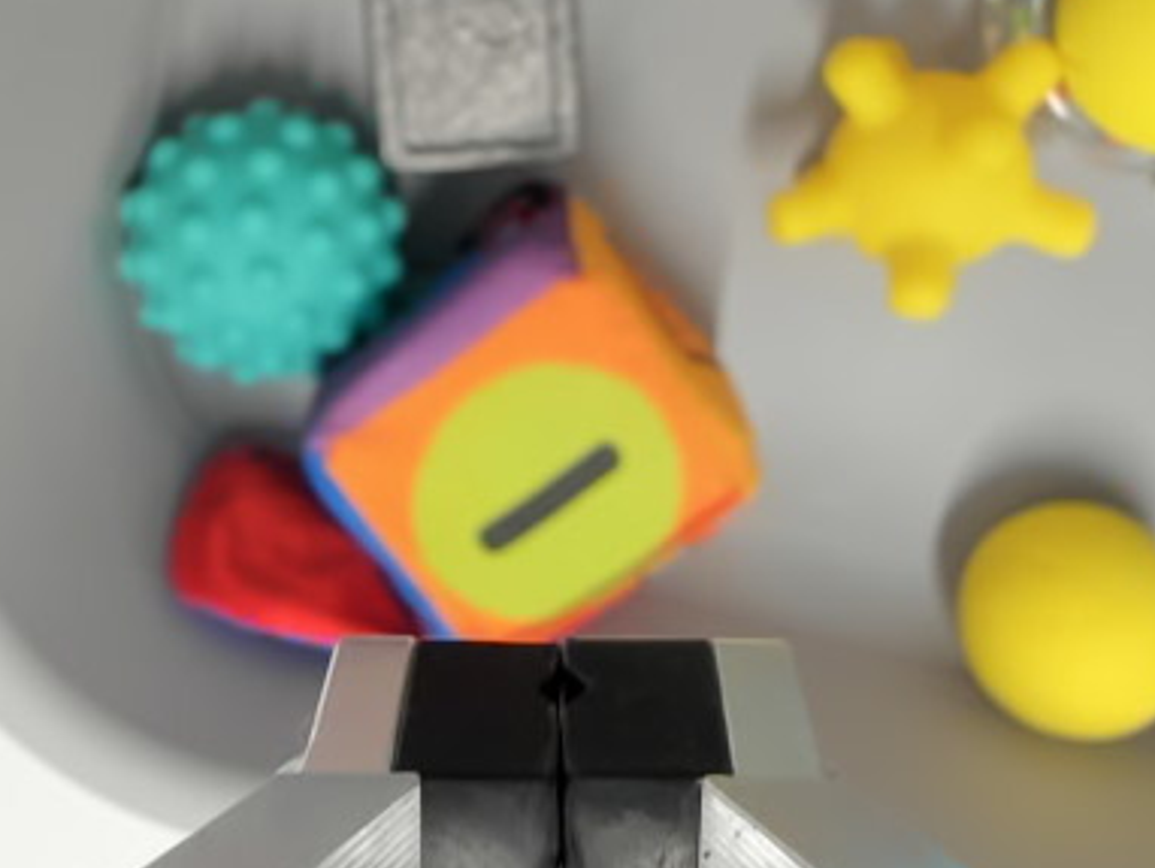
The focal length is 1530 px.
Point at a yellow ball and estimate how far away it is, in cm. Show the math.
Location: (1077, 606)
Opposite edges: (1080, 503), (1080, 739)
Size in the image = 739 - 503 = 236 px
Real size ~ 6.1 cm
Depth = focal length * real size / size in the image = 1530 * 6.1 / 236 = 39.5 cm
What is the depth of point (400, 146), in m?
0.373
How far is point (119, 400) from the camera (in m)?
0.377
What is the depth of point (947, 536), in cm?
43.8
